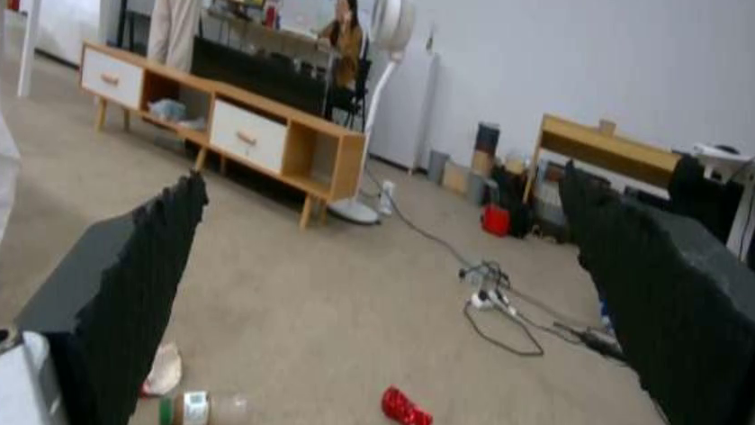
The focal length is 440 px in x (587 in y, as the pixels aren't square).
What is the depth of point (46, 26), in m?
4.199
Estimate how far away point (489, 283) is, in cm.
222.9
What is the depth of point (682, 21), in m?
4.313
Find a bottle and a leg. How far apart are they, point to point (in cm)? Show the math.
Bottle: at (191, 411), depth ≈ 86.4 cm
Leg: at (31, 32), depth ≈ 275.4 cm
Gap across the image ≈ 199.0 cm
Depth gap = 275.4 - 86.4 = 189.0 cm
Straight-line distance = √(gap across the image² + depth gap²) = √(199.0² + 189.0²) = 274.4 cm
